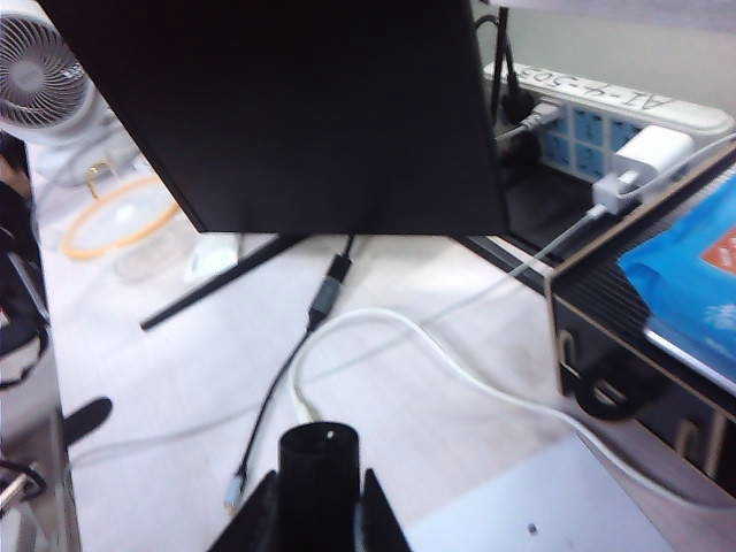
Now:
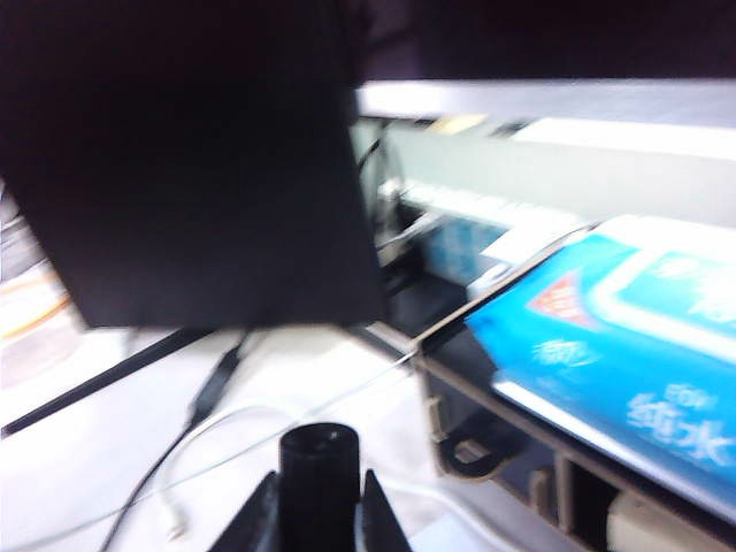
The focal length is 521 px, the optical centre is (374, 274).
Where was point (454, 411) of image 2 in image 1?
[592, 347]
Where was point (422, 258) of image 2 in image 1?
[538, 147]
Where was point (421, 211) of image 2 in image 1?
[540, 95]
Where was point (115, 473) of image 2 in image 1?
[250, 369]
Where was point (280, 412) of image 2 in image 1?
[395, 319]
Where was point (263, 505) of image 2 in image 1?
on the gripper
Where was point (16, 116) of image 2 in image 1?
[116, 24]
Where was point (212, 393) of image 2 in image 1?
[328, 296]
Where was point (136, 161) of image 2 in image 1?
[240, 68]
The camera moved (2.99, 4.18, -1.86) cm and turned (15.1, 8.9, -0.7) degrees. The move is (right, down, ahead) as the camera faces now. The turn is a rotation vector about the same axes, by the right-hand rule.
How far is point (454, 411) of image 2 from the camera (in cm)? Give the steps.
In image 1: (592, 347)
Lens distortion: small
With the camera's turn undone = (592, 347) rotated by (-15.1, -8.9, 0.7) degrees = (512, 490)
Disparity in y = 490 - 411 = 79 px
Pixels from centre = 490 - 274 = 216 px
Depth = (focal length * move down - pixels from centre * move ahead) / disparity = (521 * 4.18 - 216 * (-1.86)) / 79 = (2177.78 - (-401.76)) / 79 = 2579.54 / 79 = 32.7 cm
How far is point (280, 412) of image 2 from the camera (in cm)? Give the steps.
In image 1: (395, 319)
Lens distortion: small
With the camera's turn undone = (395, 319) rotated by (-15.1, -8.9, 0.7) degrees = (311, 465)
Disparity in y = 465 - 412 = 53 px
Pixels from centre = 465 - 274 = 191 px
Depth = (focal length * move down - pixels from centre * move ahead) / disparity = (521 * 4.18 - 191 * (-1.86)) / 53 = (2177.78 - (-355.26)) / 53 = 2533.04 / 53 = 47.8 cm
